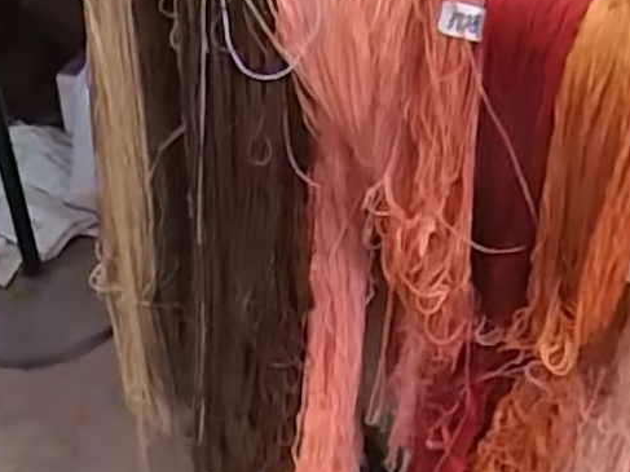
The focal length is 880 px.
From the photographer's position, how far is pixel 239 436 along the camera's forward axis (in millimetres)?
805

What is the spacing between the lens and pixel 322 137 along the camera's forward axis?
2.154ft

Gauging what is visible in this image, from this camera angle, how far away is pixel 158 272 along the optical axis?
0.770m

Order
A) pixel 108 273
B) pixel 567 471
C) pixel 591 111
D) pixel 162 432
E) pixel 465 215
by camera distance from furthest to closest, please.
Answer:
1. pixel 162 432
2. pixel 108 273
3. pixel 567 471
4. pixel 465 215
5. pixel 591 111

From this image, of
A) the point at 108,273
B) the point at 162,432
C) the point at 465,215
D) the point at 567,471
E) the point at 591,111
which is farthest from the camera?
the point at 162,432

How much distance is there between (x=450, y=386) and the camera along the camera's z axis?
0.727 metres

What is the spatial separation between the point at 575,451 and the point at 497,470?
80 millimetres

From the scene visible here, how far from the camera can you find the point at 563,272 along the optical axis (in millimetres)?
555

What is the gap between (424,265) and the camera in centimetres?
59.5

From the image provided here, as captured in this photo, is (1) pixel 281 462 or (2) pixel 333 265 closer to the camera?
(2) pixel 333 265

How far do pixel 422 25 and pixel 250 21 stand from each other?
0.114 metres

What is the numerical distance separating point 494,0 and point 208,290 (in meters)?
0.350

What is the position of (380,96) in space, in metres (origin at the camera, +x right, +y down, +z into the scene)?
(0.040, -0.087, 0.563)

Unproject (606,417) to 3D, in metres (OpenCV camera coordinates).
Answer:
(0.201, 0.127, 0.626)

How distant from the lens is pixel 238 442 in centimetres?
80.9

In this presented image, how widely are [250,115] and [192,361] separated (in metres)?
0.249

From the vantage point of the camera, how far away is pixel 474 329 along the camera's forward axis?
676mm

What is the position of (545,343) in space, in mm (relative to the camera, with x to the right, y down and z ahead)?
(148, 70, 581)

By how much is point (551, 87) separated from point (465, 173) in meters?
0.078

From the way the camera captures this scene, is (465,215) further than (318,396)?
No

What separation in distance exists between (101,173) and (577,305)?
1.300 ft

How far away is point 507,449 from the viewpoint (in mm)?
703

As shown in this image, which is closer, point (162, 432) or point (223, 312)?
point (223, 312)
